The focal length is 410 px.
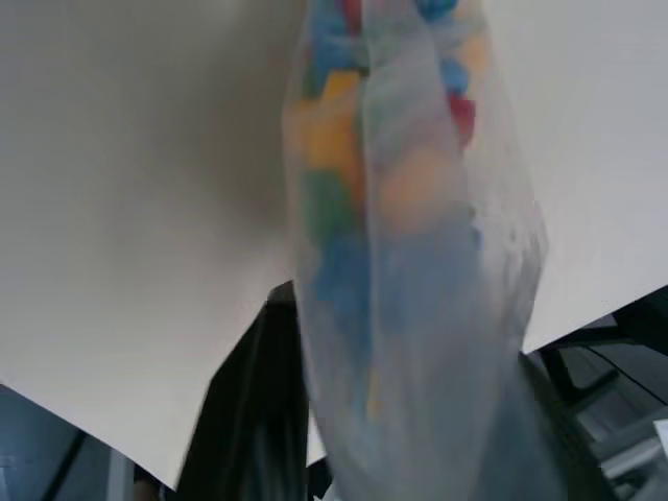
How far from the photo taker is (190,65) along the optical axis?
10.7cm

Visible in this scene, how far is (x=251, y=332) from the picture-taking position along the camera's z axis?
0.07 meters

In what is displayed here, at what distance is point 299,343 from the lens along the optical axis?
0.07 meters
